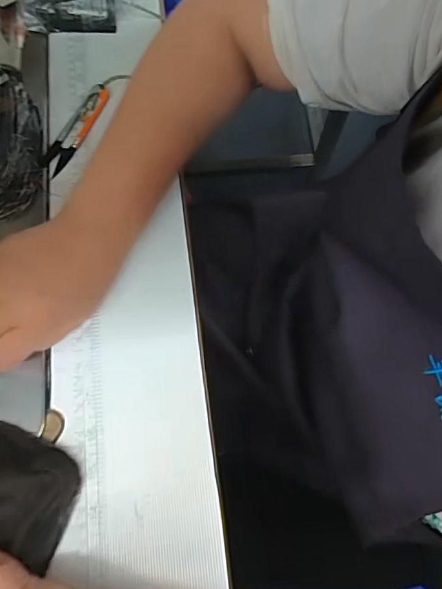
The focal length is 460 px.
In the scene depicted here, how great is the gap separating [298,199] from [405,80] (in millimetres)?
287

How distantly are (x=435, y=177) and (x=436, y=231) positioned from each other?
0.104 ft

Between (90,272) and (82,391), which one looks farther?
(82,391)

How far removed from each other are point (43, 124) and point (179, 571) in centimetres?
37.2

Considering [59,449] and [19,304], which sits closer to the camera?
[19,304]

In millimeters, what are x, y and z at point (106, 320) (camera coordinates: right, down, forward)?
(-86, 17, 352)

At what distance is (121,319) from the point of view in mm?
353

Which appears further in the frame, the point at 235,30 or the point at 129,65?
the point at 129,65

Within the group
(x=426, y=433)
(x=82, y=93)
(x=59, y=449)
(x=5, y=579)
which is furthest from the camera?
(x=82, y=93)

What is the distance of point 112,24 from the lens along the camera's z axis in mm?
426

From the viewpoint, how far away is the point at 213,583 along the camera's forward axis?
33.1cm

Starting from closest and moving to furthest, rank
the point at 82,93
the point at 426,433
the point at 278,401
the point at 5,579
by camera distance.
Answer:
the point at 426,433 < the point at 5,579 < the point at 82,93 < the point at 278,401

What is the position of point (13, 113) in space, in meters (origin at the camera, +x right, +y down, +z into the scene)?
(-0.166, -0.145, 0.352)

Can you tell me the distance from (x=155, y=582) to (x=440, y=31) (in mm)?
382

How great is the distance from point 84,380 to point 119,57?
32.0 centimetres

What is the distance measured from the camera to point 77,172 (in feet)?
1.327

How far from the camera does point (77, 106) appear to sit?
416mm

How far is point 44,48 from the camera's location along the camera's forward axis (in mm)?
438

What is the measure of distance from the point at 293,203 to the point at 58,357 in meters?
0.325

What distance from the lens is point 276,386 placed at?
1.605ft

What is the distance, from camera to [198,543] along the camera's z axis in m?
0.340

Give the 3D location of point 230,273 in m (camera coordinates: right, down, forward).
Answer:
(0.011, -0.028, 0.556)

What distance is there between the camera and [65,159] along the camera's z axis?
0.403 m
